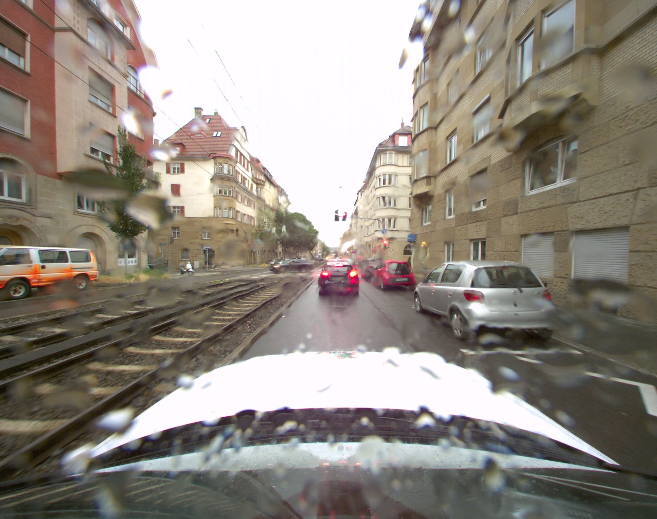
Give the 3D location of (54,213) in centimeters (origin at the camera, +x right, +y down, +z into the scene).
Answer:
(-1606, -255, 1415)

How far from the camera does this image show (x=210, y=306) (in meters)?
8.50

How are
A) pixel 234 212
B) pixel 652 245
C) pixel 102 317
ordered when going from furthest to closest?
1. pixel 234 212
2. pixel 102 317
3. pixel 652 245

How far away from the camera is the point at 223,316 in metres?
7.07

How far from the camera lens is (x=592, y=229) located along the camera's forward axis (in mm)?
6641

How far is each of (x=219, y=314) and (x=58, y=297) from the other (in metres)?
7.83

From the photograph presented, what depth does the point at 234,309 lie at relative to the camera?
8171 mm

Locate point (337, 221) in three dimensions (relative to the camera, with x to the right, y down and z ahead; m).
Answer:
(0.46, -3.60, 24.68)

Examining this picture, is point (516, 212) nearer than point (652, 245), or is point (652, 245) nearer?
point (652, 245)

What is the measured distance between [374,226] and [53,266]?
37811 millimetres

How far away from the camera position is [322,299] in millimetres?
9502

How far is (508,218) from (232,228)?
36.1m

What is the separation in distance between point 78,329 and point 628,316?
12151 millimetres

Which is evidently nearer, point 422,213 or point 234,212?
point 422,213

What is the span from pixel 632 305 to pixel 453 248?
9.06 m

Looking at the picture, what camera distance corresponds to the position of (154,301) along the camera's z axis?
9.35 m

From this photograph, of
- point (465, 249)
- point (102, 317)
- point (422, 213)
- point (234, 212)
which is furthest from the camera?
point (234, 212)

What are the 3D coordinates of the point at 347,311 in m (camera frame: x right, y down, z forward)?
(0.61, 2.23, 10.33)

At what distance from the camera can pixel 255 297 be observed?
10.7m

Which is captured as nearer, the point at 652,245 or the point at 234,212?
the point at 652,245

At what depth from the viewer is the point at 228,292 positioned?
10.9 meters

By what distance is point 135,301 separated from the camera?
336 inches

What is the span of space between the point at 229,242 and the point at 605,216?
128 ft
